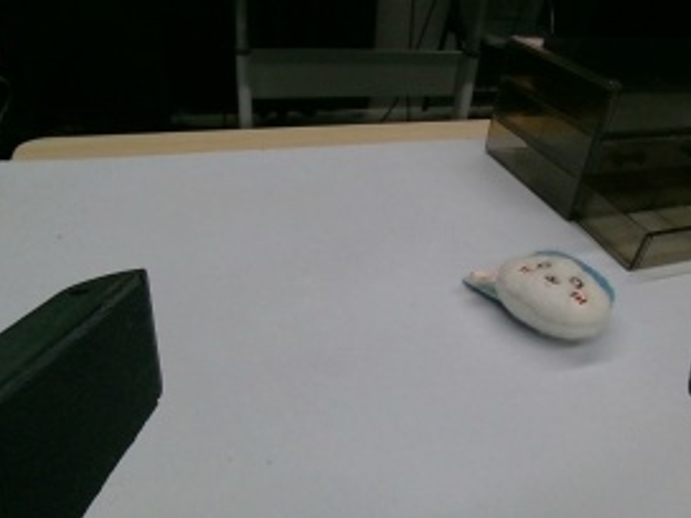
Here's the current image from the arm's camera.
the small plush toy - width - 63 mm.
